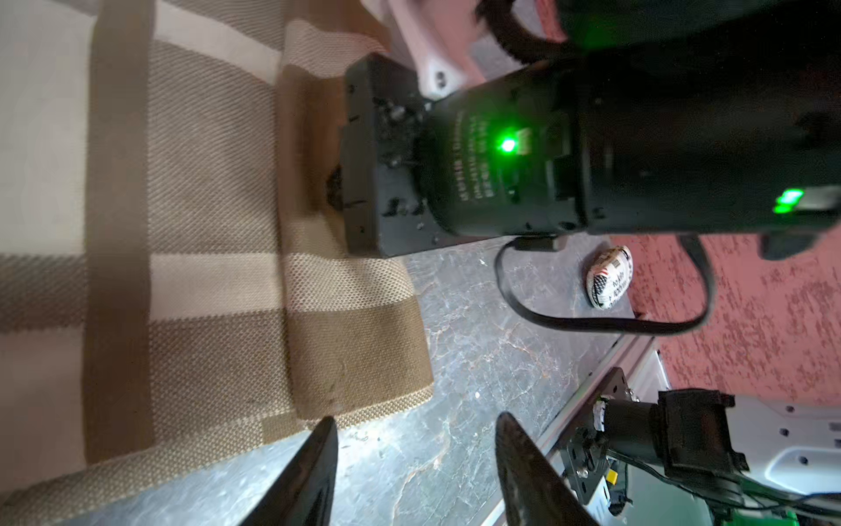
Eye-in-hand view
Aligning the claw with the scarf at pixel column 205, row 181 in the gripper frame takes 4.7 inches to the left and 2.0 inches up.
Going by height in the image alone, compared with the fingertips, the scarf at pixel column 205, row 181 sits higher.
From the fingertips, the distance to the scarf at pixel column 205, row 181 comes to 6.6 inches.
